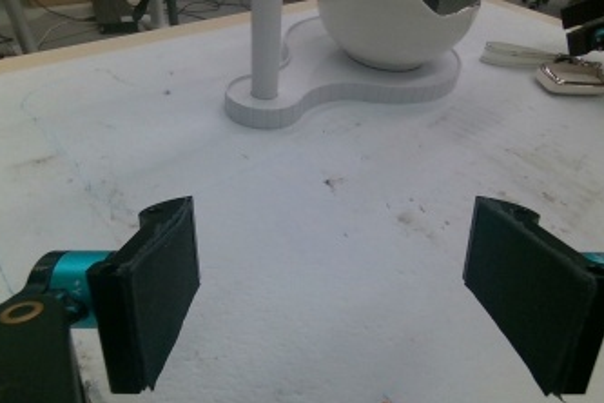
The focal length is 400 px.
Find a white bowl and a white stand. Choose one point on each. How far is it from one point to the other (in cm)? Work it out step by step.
White bowl: at (392, 33), depth: about 29.8 cm
White stand: at (318, 77), depth: about 32.2 cm
Gap in the image plane: about 6.0 cm
Depth gap = 32.2 - 29.8 = 2.4 cm
Straight-line distance = sqrt(gap in the image plane^2 + depth gap^2) = sqrt(6.0^2 + 2.4^2) = 6.5 cm
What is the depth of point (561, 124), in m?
0.331
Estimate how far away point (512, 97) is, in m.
0.360
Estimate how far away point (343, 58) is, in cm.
35.0
